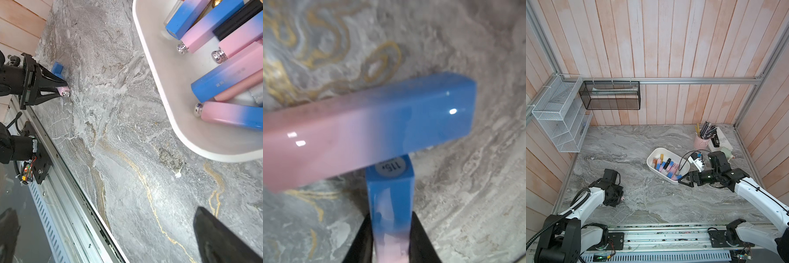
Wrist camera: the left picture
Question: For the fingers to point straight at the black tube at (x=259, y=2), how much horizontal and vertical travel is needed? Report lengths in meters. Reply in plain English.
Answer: To point right at the black tube at (x=259, y=2), I need to shift 0.158 meters right and 0.101 meters up.

